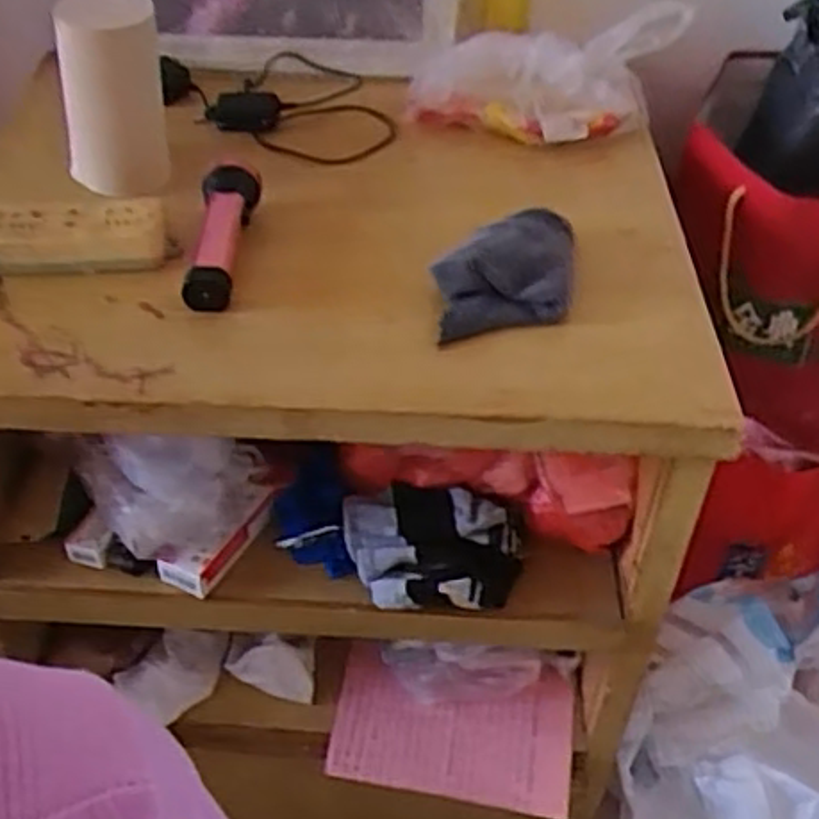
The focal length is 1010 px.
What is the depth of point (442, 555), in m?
0.740
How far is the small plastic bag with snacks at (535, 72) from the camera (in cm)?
81.4
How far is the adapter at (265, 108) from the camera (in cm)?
86.3
